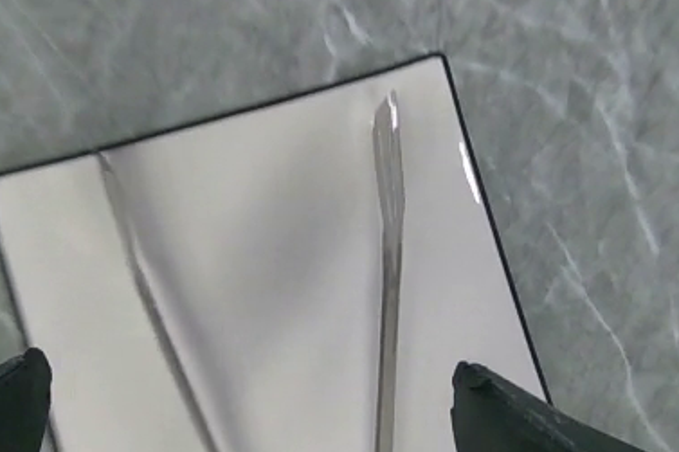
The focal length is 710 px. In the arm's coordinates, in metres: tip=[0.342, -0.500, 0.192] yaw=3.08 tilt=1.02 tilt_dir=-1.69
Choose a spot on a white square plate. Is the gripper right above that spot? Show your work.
White square plate: pixel (253, 204)
Going straight down, the gripper lands at: (229, 381)
Gap right in the picture ≈ 0.009 m
Gap up in the picture ≈ 0.080 m
Picture right, in the arm's axes = (cos(yaw), sin(yaw)) = (cos(3.08), sin(3.08)) = (-0.998, 0.062)
Picture up, in the arm's axes = (-sin(yaw), cos(yaw)) = (-0.062, -0.998)
Move = gap right · picture right + gap up · picture up = 0.009 · (-0.998, 0.062) + 0.080 · (-0.062, -0.998) = (-0.014, -0.079) m
New position = tip + move = (0.342, -0.500) + (-0.014, -0.079) = (0.328, -0.579) m
Distance to move = √((-0.014)² + (-0.079)²) = 0.080 m
Lined up (within 0.02 m)? 0.080 ≥ 0.02, so no
